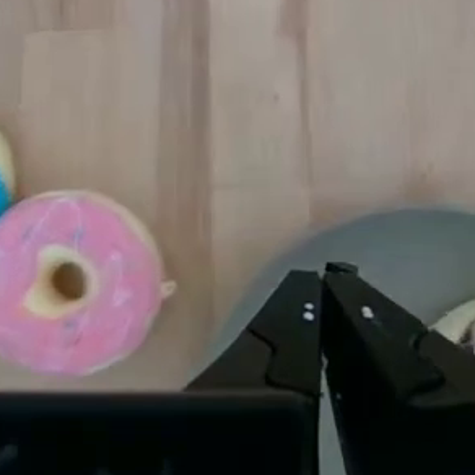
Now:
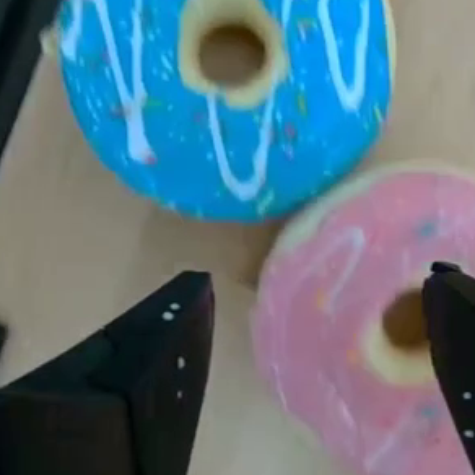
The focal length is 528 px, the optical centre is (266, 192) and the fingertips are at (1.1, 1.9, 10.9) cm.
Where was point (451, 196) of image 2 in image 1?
[34, 210]
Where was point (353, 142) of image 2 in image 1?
out of view
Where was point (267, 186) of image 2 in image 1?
out of view
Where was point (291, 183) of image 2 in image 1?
out of view
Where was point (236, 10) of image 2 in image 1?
out of view
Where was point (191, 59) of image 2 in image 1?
out of view
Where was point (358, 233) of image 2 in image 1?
out of view
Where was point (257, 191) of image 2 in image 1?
out of view
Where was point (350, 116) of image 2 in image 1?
out of view
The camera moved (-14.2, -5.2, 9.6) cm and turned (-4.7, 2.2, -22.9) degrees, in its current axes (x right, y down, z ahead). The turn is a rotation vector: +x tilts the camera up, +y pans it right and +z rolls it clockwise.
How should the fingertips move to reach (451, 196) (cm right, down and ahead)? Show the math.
Match in image 1: (34, 210)
Lens distortion: small
With the camera's turn undone = (34, 210) rotated by (4.7, -2.2, 22.9) degrees = (28, 70)
Parallax in x = 28 - 451 = -423 px
Pixels from centre = 28 - 266 = -238 px
Depth = (focal length × move right - pixels from centre × move ahead) / parallax = (528 × (-14.2) - (-238) × 9.6) / (-423) = (-7497.6 - (-2284.8)) / (-423) = -5212.8 / (-423) = 12.3 cm
Right of the camera = (x - centre x) × depth / focal length = (451 - 266) × 12.3 / 528 = 4.3 cm
Down from the camera = (y - centre y) × depth / focal length = (196 - 192) × 12.3 / 528 = 0.1 cm
From the fingertips = (right, down, depth) - fingertips = (4.3, 0.1, 12.3) - (1.1, 1.9, 10.9) = (3.2, -1.8, 1.4) cm
Between the fingers? no
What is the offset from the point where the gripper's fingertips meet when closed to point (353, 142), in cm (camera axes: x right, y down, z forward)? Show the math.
Match in image 1: out of view, so can't triangulate
Depth by eye ≈ 12.5 cm
Right of the camera = (x - centre x) × depth / focal length = (353 - 266) × 12.5 / 528 = 2.1 cm
Down from the camera = (y - centre y) × depth / focal length = (142 - 192) × 12.5 / 528 = -1.2 cm
From the fingertips = (right, down, depth) - fingertips = (2.1, -1.2, 12.5) - (1.1, 1.9, 10.9) = (1.0, -3.1, 1.6) cm
Between the fingers? no
